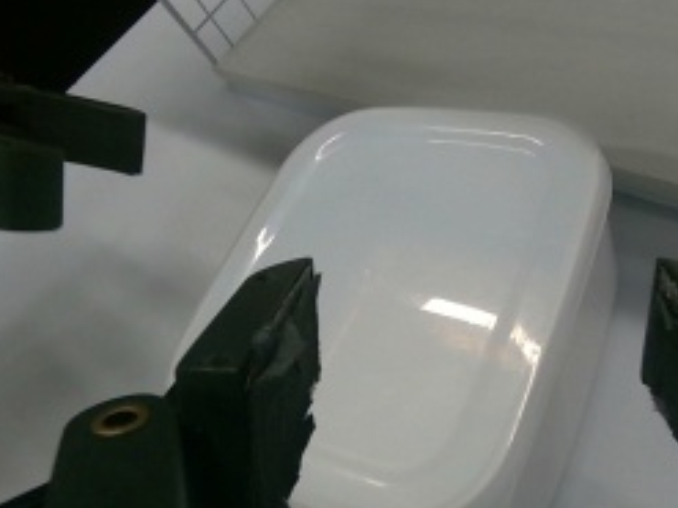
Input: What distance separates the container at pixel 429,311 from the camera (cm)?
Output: Approximately 15.4 centimeters.
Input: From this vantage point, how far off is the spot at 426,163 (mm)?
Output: Approximately 182 millimeters.
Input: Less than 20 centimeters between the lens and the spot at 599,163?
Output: Yes.
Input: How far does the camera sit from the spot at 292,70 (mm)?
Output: Approximately 343 millimeters.
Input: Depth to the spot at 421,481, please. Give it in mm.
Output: Approximately 129 millimeters.
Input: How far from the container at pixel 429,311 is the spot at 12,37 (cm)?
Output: Approximately 65.1 centimeters.
